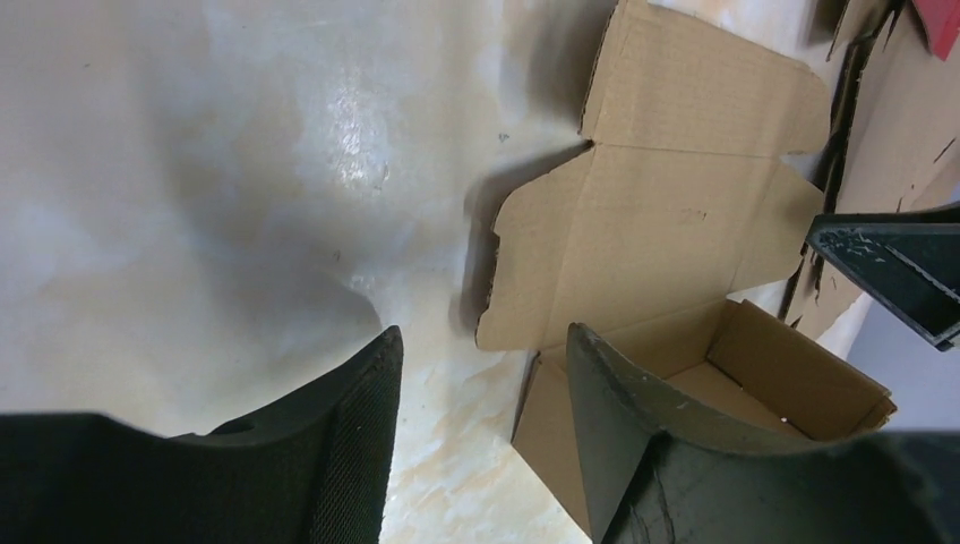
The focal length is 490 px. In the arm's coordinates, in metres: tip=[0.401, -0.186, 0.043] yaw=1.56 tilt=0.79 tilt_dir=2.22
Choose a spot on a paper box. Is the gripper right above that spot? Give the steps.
Paper box: at (661, 226)
Where the gripper would land: (440, 304)
Error right in the image ≈ 0.123 m
Error up in the image ≈ 0.003 m
Image right, in the arm's axes = (cos(yaw), sin(yaw)) = (cos(1.56), sin(1.56)) = (0.011, 1.000)
Image up, in the arm's axes = (-sin(yaw), cos(yaw)) = (-1.000, 0.011)
Move = error right × image right + error up × image up = 0.123 × (0.011, 1.000) + 0.003 × (-1.000, 0.011) = (-0.002, 0.123) m
New position = tip + move = (0.401, -0.186) + (-0.002, 0.123) = (0.399, -0.063) m
Length of the move = √((-0.002)² + 0.123²) = 0.123 m
Lined up (within 0.02 m)? 0.123 ≥ 0.02, so no
